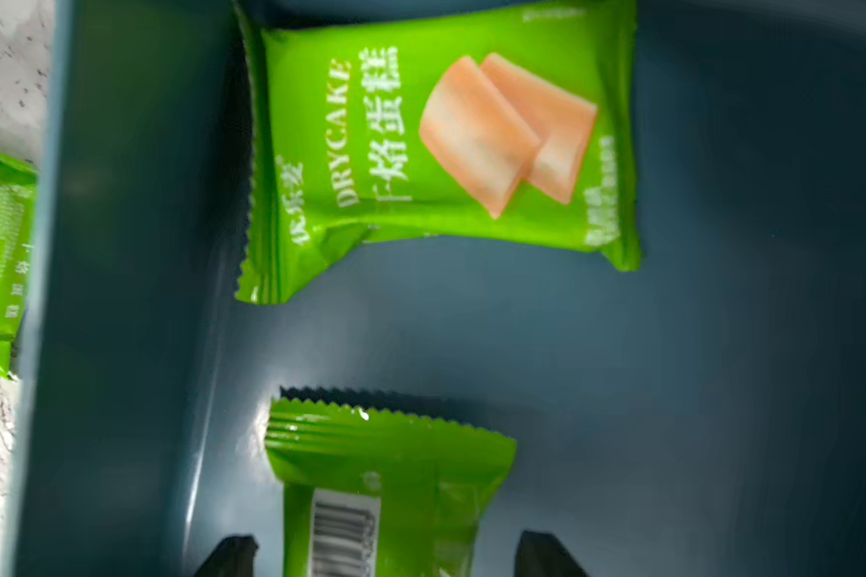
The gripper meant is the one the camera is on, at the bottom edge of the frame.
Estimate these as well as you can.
From the end effector fingertips to the face-up green packet at pixel <444, 132> it is 7.9 cm.
The gap between the jaw tips and the barcode-up green packet at pixel <374, 560> is about 1.1 cm.
